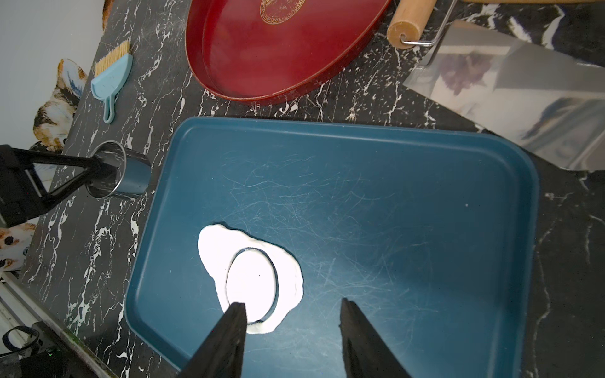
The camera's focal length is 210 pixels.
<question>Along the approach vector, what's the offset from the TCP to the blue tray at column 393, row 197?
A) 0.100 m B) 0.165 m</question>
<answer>A</answer>
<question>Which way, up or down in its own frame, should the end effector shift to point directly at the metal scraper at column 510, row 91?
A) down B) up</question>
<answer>B</answer>
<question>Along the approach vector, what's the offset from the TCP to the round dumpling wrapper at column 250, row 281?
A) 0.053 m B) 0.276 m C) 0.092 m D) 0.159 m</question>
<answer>C</answer>
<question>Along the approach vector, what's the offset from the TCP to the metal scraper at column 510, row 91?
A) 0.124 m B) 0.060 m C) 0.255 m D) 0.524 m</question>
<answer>A</answer>
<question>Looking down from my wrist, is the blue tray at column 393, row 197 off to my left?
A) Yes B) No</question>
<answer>B</answer>
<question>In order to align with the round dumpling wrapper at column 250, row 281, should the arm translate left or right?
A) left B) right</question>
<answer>A</answer>
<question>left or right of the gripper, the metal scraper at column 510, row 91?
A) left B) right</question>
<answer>B</answer>
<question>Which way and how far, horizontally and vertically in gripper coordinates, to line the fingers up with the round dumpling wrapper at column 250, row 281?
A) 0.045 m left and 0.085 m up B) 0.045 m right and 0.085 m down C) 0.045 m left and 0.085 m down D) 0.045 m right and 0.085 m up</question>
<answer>C</answer>
